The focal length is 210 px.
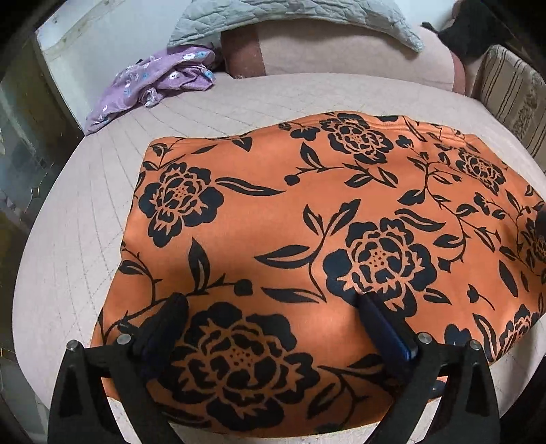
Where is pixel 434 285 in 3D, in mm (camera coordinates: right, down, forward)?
(102, 32, 100)

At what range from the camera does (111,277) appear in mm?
157

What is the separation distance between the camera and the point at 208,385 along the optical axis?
81mm

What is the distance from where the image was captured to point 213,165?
161 mm

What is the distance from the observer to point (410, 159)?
16.3cm

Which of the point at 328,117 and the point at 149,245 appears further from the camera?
the point at 328,117

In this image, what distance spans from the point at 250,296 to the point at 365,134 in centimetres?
18.2

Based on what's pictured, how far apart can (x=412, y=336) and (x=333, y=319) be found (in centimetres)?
4.4

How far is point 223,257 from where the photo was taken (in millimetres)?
124

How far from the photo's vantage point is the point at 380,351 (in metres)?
0.081

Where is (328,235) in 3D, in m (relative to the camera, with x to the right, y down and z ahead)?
(0.035, 0.001, 0.127)

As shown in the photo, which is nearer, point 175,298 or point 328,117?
point 175,298

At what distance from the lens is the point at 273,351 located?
9.3 centimetres

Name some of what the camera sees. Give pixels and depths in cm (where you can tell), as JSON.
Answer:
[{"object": "crumpled purple floral garment", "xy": [153, 81], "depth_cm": 32.8}, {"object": "grey quilted blanket", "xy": [278, 8]}, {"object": "striped cushion", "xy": [512, 99]}, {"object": "pink bolster", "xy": [341, 51]}]

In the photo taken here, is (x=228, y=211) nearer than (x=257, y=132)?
Yes

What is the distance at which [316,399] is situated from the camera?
0.074 metres

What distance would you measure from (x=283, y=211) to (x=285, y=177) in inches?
1.24

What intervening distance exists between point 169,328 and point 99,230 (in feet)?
0.669
